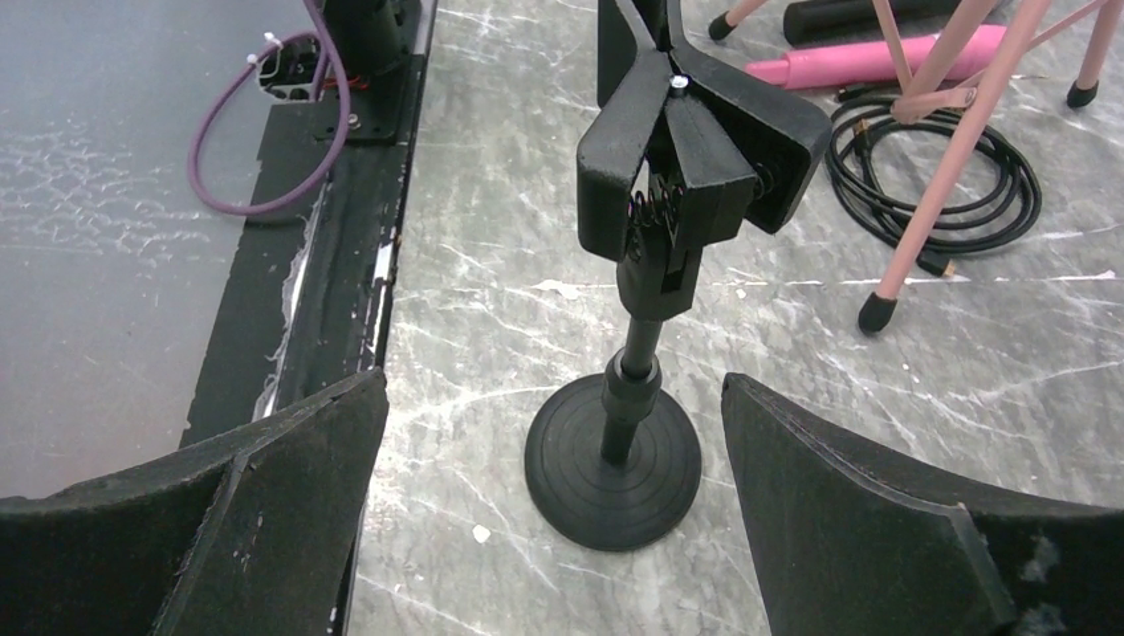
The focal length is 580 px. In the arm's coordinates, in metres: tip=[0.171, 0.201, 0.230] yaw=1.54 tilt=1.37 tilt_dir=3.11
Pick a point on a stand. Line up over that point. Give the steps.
Stand: at (692, 118)
Where the gripper would land: (559, 523)
Offset right in the picture ≈ 0.030 m
Offset up in the picture ≈ 0.036 m
Picture right, in the arm's axes = (cos(yaw), sin(yaw)) = (cos(1.54), sin(1.54)) = (0.031, 1.000)
Picture up, in the arm's axes = (-sin(yaw), cos(yaw)) = (-1.000, 0.031)
Move = offset right × picture right + offset up × picture up = 0.030 × (0.031, 1.000) + 0.036 × (-1.000, 0.031) = (-0.035, 0.031) m
Target = tip + move = (0.171, 0.201) + (-0.035, 0.031) = (0.136, 0.232) m
Length of the move = √((-0.035)² + 0.031²) = 0.047 m
Lined up to begin with (within 0.02 m)? 0.047 ≥ 0.02, so no
